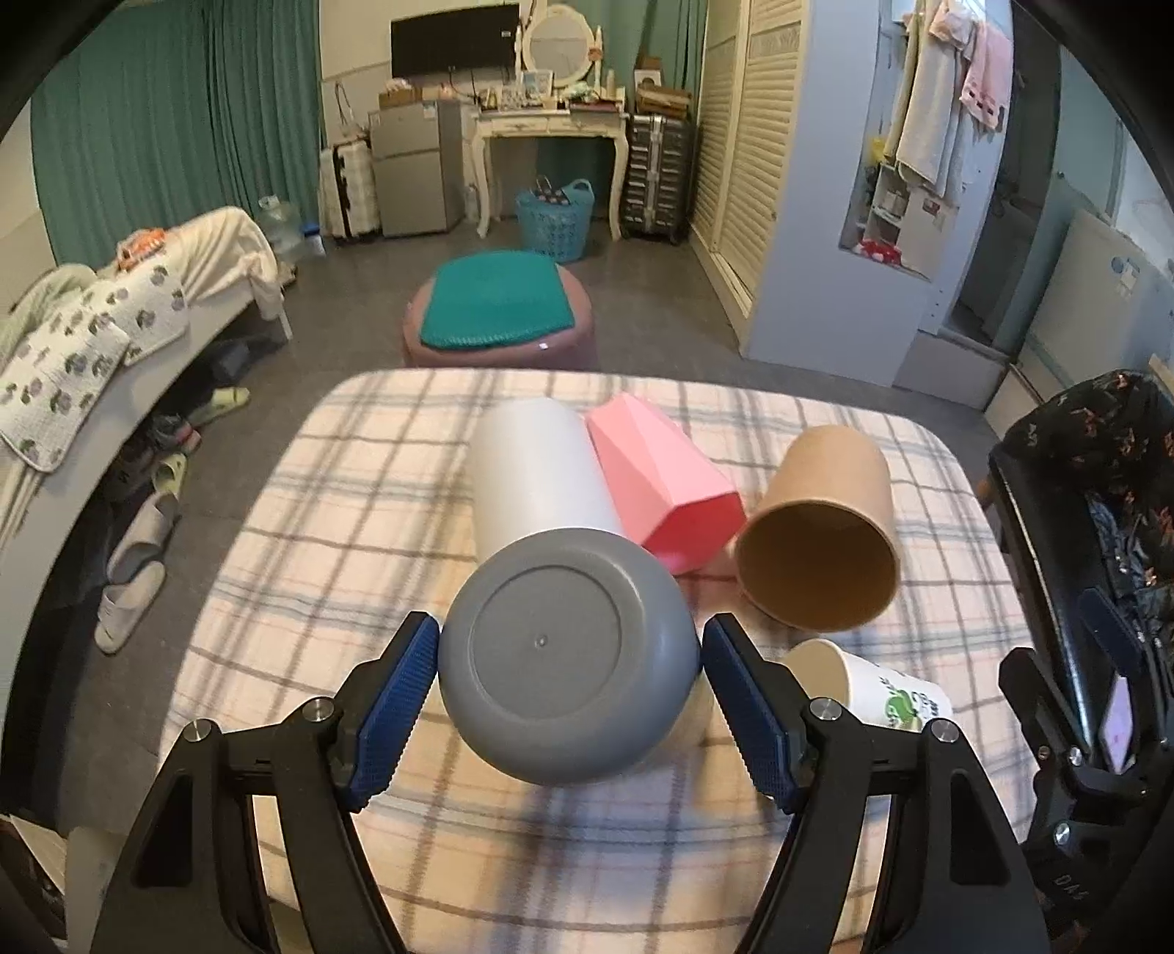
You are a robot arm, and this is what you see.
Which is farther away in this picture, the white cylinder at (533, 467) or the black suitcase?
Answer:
the black suitcase
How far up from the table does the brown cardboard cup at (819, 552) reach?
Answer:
approx. 8.7 centimetres
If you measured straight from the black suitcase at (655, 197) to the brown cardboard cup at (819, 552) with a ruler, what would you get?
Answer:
approx. 226.2 centimetres
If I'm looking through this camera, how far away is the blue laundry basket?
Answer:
approx. 166.2 centimetres
